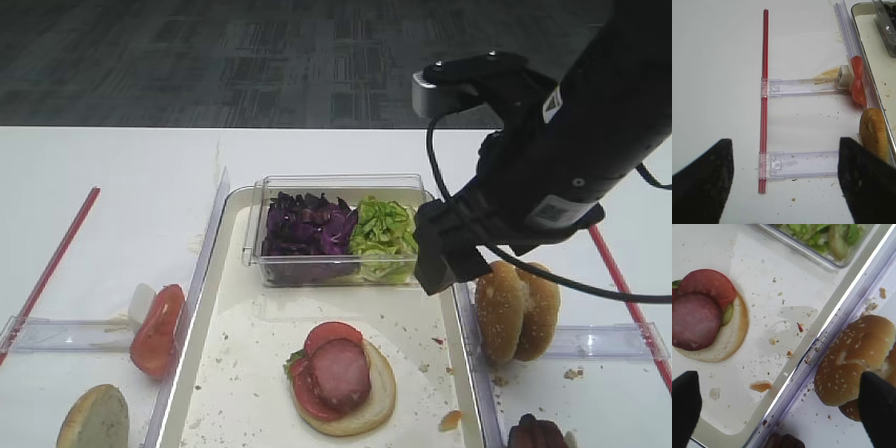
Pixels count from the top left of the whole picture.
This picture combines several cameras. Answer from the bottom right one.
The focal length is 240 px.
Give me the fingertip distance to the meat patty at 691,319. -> 0.145 m in a straight line.
